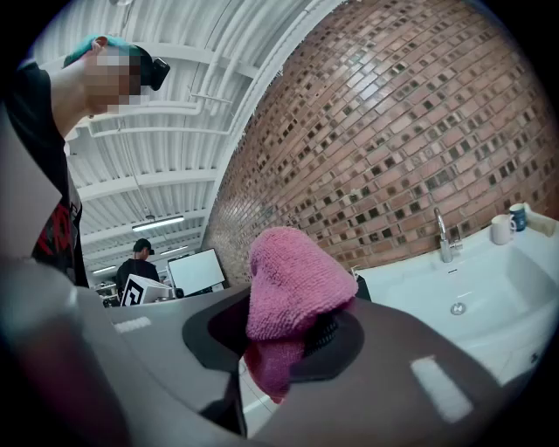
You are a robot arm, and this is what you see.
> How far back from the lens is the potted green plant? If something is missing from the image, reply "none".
none
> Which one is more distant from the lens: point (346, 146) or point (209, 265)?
point (209, 265)
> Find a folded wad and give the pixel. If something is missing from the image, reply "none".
(288, 292)
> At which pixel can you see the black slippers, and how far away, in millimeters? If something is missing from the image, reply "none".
none
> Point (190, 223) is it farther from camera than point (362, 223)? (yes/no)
yes
